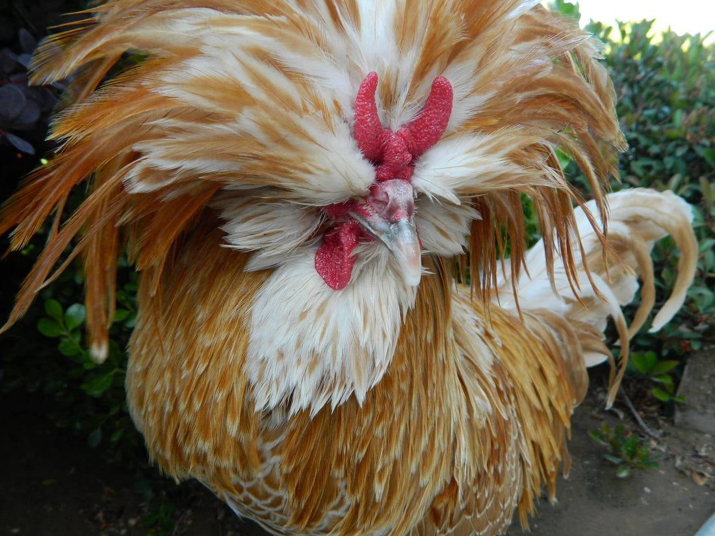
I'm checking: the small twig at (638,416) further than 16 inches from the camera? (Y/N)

Y.

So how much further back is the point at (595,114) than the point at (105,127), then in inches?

~2.0 inches.

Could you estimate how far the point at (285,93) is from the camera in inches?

~12.1 inches.

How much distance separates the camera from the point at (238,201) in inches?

~13.7 inches.

